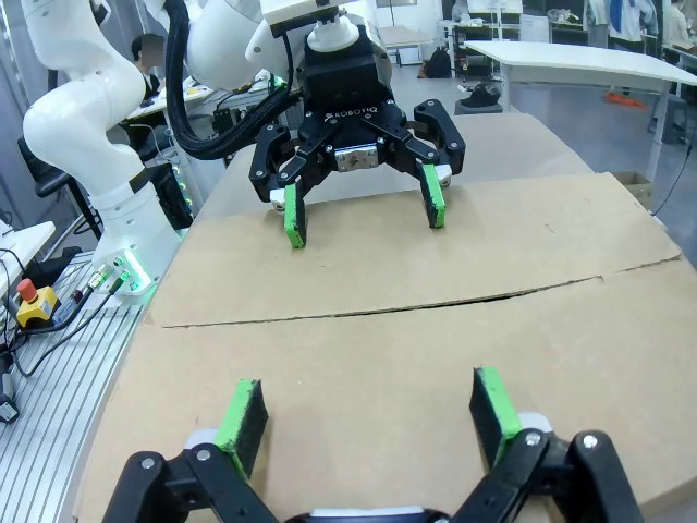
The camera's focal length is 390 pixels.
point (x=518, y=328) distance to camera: 17.0 cm
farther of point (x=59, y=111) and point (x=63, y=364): point (x=63, y=364)
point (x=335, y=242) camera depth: 26.8 cm
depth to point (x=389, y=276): 23.4 cm
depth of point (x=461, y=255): 23.8 cm
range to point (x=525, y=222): 25.3 cm
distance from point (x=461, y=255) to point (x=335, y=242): 8.5 cm
